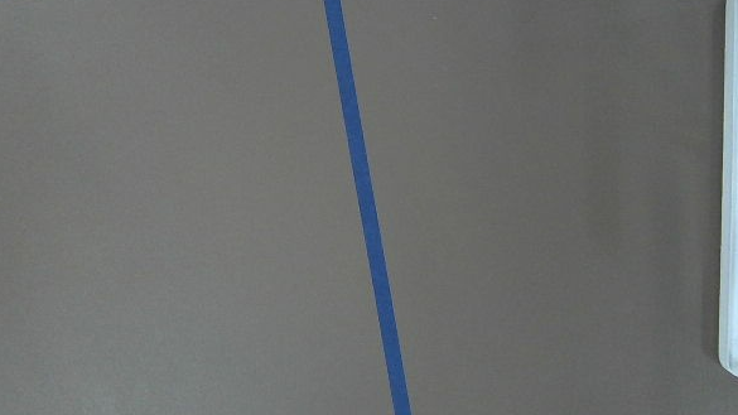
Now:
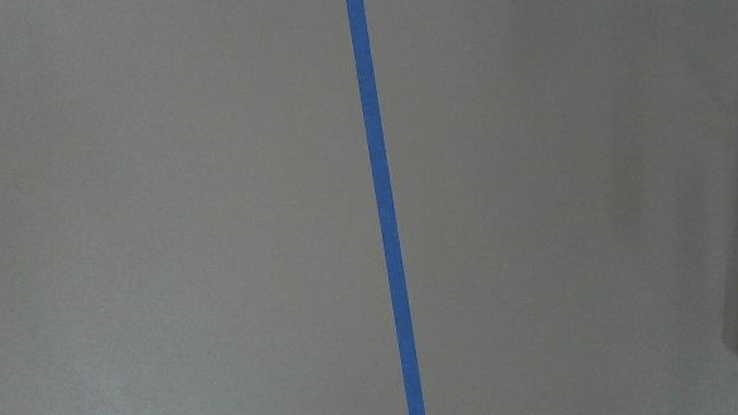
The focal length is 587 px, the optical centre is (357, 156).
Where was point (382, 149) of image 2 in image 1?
[366, 166]
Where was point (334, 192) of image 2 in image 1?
[320, 209]
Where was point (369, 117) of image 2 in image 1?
[352, 136]
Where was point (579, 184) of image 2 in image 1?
[557, 197]
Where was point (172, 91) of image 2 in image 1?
[161, 114]
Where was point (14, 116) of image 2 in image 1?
[10, 141]
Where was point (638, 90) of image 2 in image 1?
[612, 105]
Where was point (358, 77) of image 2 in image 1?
[341, 98]
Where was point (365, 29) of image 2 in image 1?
[346, 52]
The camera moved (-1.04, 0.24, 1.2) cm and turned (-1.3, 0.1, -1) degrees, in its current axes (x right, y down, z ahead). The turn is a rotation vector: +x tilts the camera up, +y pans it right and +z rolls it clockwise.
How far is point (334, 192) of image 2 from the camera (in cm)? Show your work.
Same point in image 1: (320, 209)
Lens distortion: small
With the camera's turn undone = (320, 209) rotated by (1.3, -0.1, 1) degrees = (318, 195)
Parallax in x = 318 - 334 = -16 px
Pixels from centre = 318 - 357 = -39 px
Depth = (focal length · move right - pixels from centre · move ahead) / parallax = (587 · (-1.04) - (-39) · 1.2) / (-16) = (-610.48 - (-46.8)) / (-16) = -563.68 / (-16) = 35.2 cm
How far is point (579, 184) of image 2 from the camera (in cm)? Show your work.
Same point in image 1: (557, 197)
Lens distortion: small
With the camera's turn undone = (557, 197) rotated by (1.3, -0.1, 1) degrees = (555, 187)
Parallax in x = 555 - 579 = -24 px
Pixels from centre = 555 - 357 = 198 px
Depth = (focal length · move right - pixels from centre · move ahead) / parallax = (587 · (-1.04) - 198 · 1.2) / (-24) = (-610.48 - 237.6) / (-24) = -848.08 / (-24) = 35.3 cm
